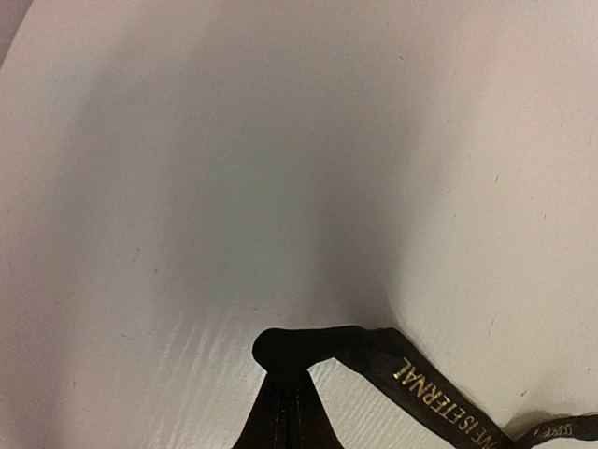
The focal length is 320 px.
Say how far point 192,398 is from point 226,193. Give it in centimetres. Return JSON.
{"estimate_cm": 9.3}
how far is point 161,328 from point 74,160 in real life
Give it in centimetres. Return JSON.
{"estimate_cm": 8.0}
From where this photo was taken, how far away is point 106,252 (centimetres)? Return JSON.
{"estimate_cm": 11.6}
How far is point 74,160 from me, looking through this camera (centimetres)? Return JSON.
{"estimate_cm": 11.2}
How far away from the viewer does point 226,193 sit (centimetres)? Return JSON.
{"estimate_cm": 11.3}
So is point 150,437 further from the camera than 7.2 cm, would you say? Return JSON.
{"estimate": true}
